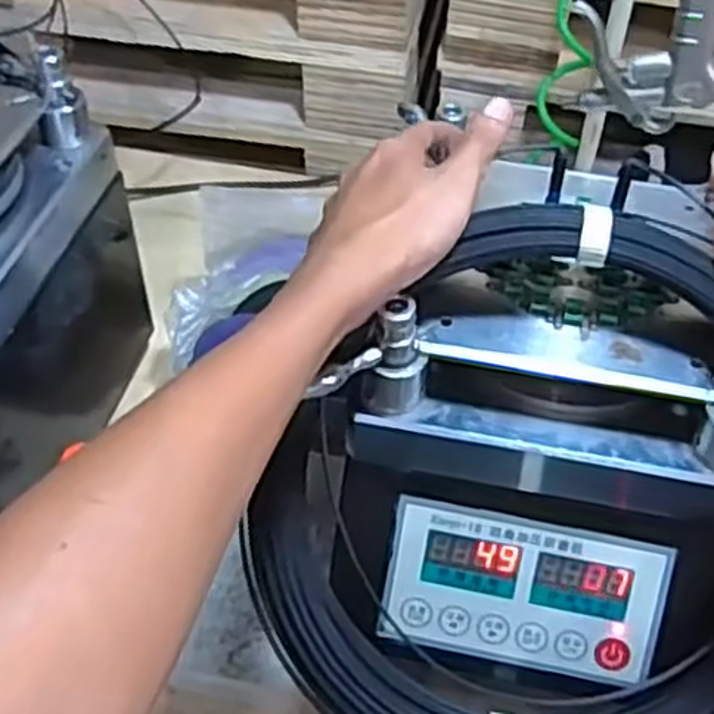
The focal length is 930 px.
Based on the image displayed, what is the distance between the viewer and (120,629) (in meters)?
0.275

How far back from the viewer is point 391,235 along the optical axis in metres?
0.429

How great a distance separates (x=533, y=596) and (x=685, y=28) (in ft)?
1.093

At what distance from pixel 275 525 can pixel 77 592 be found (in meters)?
0.234

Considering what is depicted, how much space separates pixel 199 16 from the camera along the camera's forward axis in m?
1.080

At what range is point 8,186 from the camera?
596 millimetres

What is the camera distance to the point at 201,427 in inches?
12.59

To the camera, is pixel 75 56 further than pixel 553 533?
Yes

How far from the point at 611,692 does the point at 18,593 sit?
0.353 meters

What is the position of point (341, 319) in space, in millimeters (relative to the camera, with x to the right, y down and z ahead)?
(-6, -16, 403)

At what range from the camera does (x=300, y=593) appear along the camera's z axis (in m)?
0.502

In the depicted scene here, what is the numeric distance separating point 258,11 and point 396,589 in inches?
30.58

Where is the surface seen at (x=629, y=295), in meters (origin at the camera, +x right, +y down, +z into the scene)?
(0.148, -0.033, 0.493)

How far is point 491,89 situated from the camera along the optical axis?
39.47 inches

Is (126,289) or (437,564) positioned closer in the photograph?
(437,564)

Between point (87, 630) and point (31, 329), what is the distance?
0.507 m

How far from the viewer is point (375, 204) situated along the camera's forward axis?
0.439m

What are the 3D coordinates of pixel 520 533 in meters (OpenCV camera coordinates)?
(0.090, 0.097, 0.512)

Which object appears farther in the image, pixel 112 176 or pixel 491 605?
pixel 112 176

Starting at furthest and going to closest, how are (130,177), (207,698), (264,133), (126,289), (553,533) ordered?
1. (264,133)
2. (130,177)
3. (126,289)
4. (207,698)
5. (553,533)

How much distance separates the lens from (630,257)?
1.470 ft

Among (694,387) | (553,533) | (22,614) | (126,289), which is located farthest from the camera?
(126,289)

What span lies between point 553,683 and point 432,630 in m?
0.079
